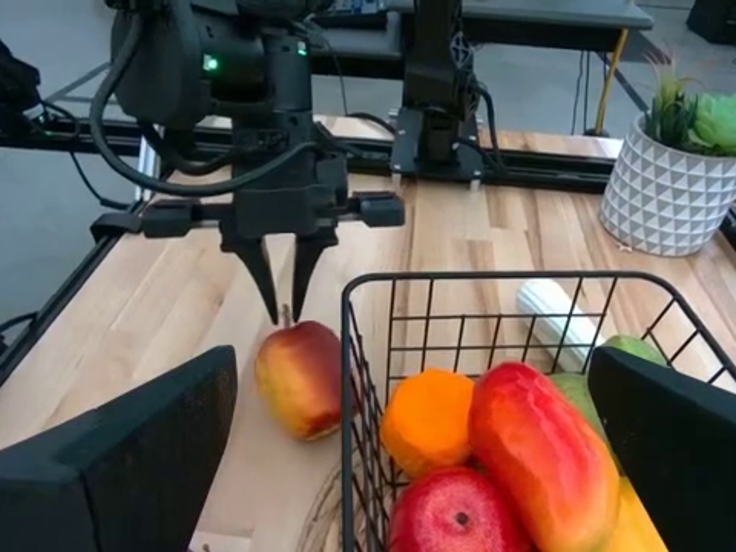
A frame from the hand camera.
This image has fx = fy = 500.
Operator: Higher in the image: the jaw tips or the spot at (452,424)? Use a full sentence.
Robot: The jaw tips are higher in the image.
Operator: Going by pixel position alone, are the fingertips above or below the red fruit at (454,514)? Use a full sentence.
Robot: In the picture, the fingertips are above the red fruit at (454,514).
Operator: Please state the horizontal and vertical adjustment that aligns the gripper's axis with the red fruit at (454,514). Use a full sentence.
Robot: The sideways and vertical offset from the gripper's axis to the red fruit at (454,514) is 3.2 centimeters right and 15.1 centimeters down.
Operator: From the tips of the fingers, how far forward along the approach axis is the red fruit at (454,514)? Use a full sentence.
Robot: Projected onto the approach axis, the distance from the fingertips to the red fruit at (454,514) comes to 10.3 centimeters.
